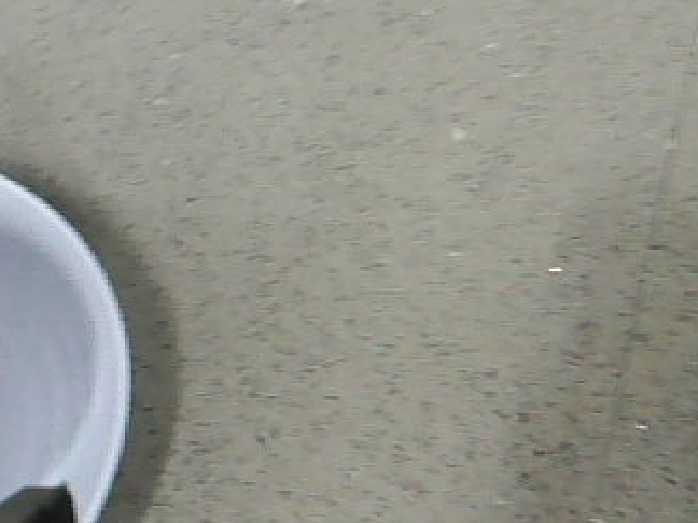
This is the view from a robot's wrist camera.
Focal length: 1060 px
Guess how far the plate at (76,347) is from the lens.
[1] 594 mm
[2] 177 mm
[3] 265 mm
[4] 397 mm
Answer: [4] 397 mm
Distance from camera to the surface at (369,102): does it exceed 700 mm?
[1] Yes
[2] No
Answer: [2] No
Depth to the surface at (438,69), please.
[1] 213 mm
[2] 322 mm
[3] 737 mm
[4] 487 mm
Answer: [4] 487 mm
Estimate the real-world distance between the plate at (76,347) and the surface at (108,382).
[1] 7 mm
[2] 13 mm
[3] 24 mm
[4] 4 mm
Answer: [3] 24 mm
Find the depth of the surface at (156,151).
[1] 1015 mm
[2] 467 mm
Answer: [2] 467 mm
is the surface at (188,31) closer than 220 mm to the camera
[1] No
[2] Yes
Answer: [1] No
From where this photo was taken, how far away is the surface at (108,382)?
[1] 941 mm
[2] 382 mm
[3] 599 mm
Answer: [2] 382 mm
